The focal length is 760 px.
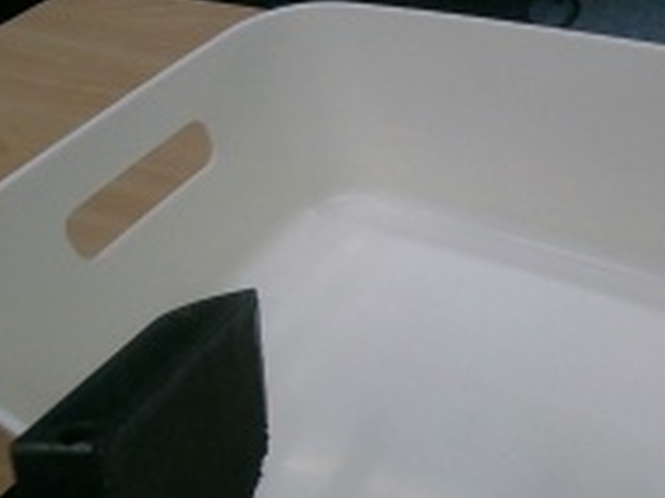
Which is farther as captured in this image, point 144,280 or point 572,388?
point 144,280

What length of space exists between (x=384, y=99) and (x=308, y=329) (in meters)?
0.103

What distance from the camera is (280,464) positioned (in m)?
0.270

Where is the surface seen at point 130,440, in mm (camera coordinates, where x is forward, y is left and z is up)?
(69, 17, -17)

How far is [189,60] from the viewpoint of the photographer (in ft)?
0.991

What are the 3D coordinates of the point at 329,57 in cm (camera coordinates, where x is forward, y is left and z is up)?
(33.1, 0.0, 8.0)

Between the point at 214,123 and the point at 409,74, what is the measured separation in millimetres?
80

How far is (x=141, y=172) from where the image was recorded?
0.438 m

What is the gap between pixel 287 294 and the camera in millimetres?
336

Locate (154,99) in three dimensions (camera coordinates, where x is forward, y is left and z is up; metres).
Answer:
(0.295, 0.062, 0.053)

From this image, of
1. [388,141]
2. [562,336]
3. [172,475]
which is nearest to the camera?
[172,475]

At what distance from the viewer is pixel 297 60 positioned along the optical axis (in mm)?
332

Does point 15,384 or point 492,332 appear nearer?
point 15,384

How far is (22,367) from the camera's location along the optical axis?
0.268 meters

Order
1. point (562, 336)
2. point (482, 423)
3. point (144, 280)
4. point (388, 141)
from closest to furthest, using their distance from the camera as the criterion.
point (482, 423) → point (562, 336) → point (144, 280) → point (388, 141)

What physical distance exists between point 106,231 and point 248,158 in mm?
107

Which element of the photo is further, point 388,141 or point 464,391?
point 388,141

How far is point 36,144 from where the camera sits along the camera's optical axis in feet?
1.592

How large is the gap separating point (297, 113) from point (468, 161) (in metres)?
0.078

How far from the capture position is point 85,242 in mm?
399

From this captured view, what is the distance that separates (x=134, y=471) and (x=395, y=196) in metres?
0.294

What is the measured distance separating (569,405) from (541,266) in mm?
72

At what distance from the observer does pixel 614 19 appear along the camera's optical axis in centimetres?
168.7
